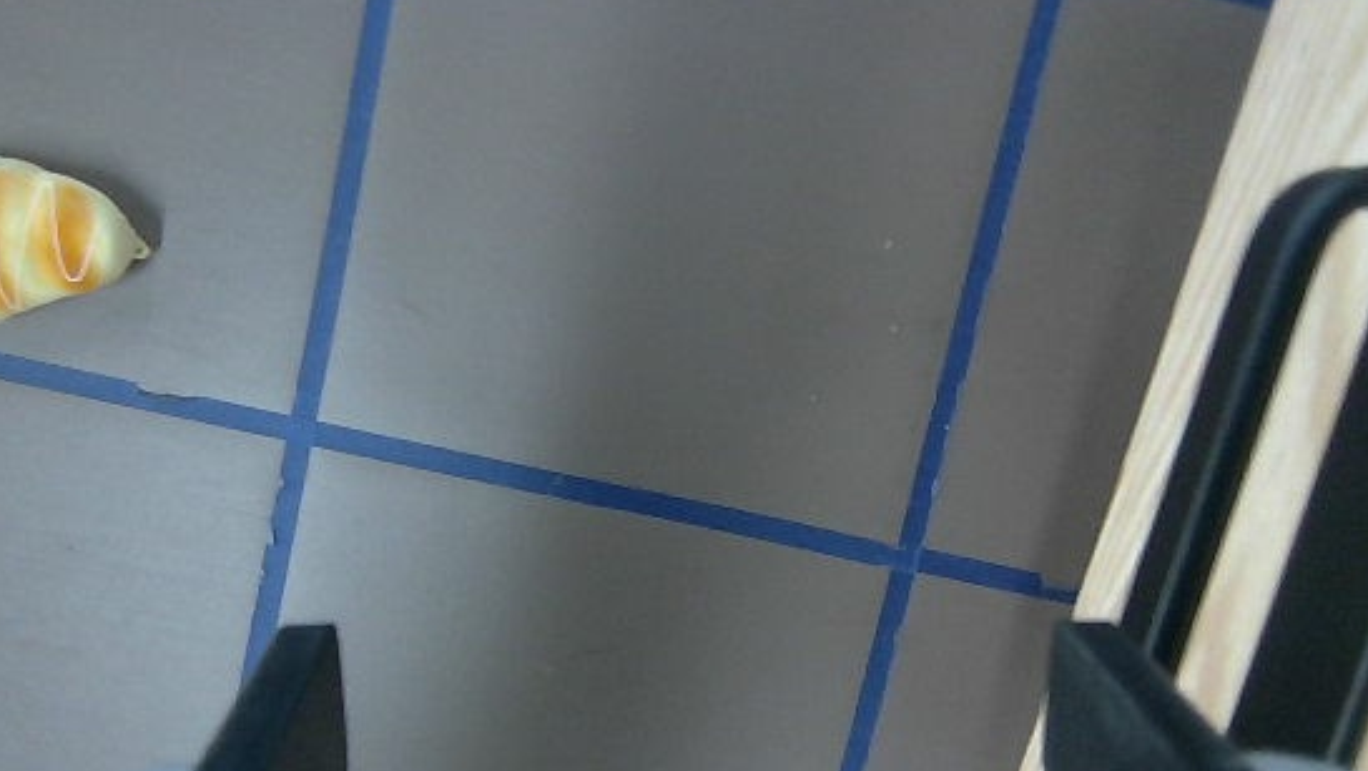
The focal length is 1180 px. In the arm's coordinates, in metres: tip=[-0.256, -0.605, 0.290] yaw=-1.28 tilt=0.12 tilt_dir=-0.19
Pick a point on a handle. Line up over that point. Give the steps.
Handle: pixel (1218, 455)
Spot straight below the gripper: (615, 390)
Gap right in the picture ≈ 0.090 m
Gap up in the picture ≈ 0.019 m (measured in the arm's xy plane; from this camera angle, the point appears below the landing spot)
Picture right, in the arm's axes = (cos(yaw), sin(yaw)) = (cos(-1.28), sin(-1.28)) = (0.287, -0.958)
Picture up, in the arm's axes = (-sin(yaw), cos(yaw)) = (0.958, 0.287)
Move = gap right × picture right + gap up × picture up = 0.090 × (0.287, -0.958) + 0.019 × (0.958, 0.287) = (0.044, -0.081) m
Target = tip + move = (-0.256, -0.605) + (0.044, -0.081) = (-0.212, -0.686) m
Length of the move = √(0.044² + (-0.081)²) = 0.092 m
Lined up before moving (within 0.02 m)? 0.092 ≥ 0.02, so no
